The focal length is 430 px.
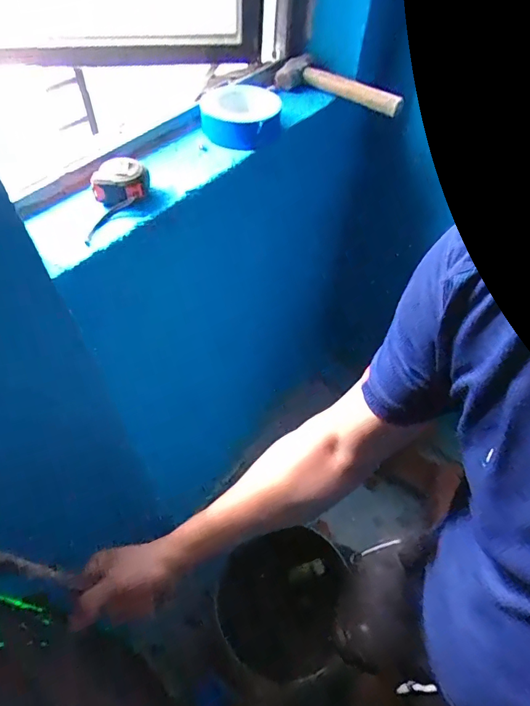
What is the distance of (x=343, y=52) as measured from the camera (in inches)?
32.98

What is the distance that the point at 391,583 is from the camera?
2.114 feet

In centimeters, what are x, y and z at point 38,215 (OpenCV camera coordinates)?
(-29.8, -18.1, 57.2)

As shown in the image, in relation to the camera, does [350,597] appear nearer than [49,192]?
No

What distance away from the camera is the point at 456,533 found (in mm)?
394

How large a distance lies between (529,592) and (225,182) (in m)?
0.657

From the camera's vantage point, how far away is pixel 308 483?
477 mm

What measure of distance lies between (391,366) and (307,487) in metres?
0.179

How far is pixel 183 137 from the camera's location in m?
0.698

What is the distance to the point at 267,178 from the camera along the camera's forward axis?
803 millimetres

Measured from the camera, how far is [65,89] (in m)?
1.218

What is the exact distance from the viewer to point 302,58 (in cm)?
84.9

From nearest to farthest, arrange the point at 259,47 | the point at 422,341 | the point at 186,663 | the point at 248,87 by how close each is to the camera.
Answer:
the point at 422,341
the point at 248,87
the point at 259,47
the point at 186,663

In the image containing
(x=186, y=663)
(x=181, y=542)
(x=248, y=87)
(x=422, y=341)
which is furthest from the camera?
(x=186, y=663)

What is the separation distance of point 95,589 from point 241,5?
99.0 cm

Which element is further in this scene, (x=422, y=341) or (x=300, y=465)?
(x=300, y=465)

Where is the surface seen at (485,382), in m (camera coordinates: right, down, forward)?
(0.147, 0.020, 0.290)

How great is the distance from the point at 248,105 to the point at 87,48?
0.989 ft

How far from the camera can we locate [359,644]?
741mm

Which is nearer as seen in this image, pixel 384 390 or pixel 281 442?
pixel 384 390

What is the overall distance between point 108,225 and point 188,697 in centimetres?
102.5

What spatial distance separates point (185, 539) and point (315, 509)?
149 mm

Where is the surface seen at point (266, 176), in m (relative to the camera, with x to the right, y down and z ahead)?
(0.003, -0.325, 0.800)
